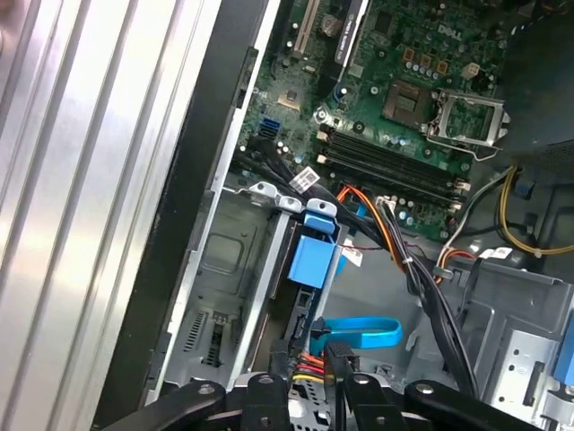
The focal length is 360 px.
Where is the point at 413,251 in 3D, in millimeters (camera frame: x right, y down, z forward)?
(133, 33, 369)

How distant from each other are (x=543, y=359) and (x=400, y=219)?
0.166 metres

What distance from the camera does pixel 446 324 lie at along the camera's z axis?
0.263 meters

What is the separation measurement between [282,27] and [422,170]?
19.0 cm

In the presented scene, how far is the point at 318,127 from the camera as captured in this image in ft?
1.114

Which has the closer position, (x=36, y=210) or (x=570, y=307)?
(x=570, y=307)

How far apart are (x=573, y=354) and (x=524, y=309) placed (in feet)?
0.143

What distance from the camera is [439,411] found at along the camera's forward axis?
100 mm

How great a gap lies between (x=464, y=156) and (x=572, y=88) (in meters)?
0.101

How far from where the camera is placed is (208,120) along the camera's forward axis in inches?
6.89

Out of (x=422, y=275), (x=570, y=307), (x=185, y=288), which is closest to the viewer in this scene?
(x=185, y=288)

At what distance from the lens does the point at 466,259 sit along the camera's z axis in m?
0.318

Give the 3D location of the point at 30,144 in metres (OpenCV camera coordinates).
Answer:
(-0.236, -0.070, 0.325)

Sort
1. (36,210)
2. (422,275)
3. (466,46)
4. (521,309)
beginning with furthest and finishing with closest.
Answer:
(466,46) > (36,210) > (422,275) > (521,309)

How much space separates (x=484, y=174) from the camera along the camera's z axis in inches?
14.64

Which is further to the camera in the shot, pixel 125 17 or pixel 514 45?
pixel 514 45

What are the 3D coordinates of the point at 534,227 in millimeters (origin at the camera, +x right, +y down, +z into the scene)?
(271, 9, 382)

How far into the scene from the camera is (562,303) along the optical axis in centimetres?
22.5

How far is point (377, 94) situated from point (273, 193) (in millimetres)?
208

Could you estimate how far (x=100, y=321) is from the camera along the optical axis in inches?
13.44

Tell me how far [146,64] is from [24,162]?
145mm

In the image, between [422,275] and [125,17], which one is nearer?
[422,275]

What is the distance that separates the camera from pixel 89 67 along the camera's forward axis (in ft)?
1.079
